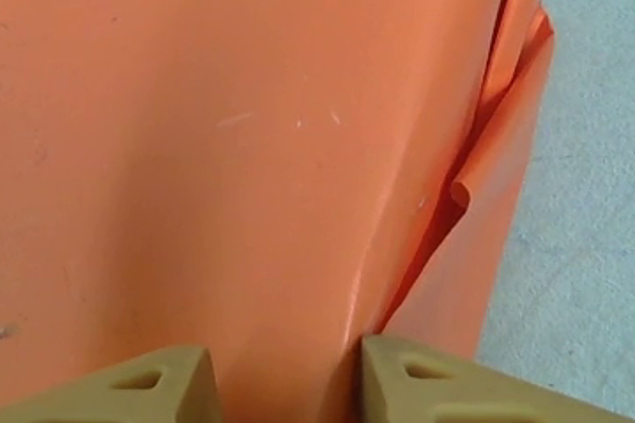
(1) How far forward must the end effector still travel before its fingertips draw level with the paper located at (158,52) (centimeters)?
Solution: 2.8 centimeters
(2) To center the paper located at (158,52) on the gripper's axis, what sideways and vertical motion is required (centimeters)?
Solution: left 1.8 centimeters, up 3.5 centimeters
